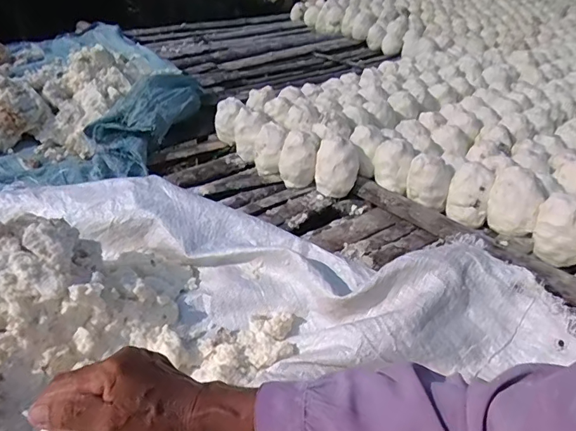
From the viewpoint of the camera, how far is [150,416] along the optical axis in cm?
35.8

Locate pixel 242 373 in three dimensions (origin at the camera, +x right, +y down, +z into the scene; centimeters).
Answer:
(-5.7, 19.7, 57.5)

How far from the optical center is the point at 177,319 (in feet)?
2.146

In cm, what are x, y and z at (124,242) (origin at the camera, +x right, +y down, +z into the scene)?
(-26.7, 4.4, 75.3)

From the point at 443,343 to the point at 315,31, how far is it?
146.0 cm

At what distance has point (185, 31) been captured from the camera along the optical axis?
1.683 metres

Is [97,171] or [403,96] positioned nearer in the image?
[97,171]

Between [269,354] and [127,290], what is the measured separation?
0.211m

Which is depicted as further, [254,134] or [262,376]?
[254,134]

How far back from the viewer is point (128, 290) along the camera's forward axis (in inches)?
24.61

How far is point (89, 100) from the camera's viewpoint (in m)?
1.042

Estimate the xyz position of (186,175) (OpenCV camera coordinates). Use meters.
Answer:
(-0.213, -0.083, 0.966)

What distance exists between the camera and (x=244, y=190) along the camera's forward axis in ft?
3.016

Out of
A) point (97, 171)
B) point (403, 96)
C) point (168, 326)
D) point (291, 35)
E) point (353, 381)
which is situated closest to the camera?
point (353, 381)

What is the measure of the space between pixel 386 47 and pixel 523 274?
46.47 inches

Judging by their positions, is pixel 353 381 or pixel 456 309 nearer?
pixel 353 381

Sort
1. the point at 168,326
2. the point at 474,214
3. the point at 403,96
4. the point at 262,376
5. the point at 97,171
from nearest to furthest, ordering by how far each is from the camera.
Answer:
1. the point at 262,376
2. the point at 168,326
3. the point at 474,214
4. the point at 97,171
5. the point at 403,96

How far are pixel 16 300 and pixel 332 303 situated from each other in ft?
1.274

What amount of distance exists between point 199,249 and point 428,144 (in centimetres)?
49.4

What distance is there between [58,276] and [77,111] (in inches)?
22.75

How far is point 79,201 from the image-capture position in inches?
29.63

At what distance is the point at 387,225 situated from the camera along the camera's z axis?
83.7 centimetres

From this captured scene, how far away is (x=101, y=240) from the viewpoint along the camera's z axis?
0.752 meters
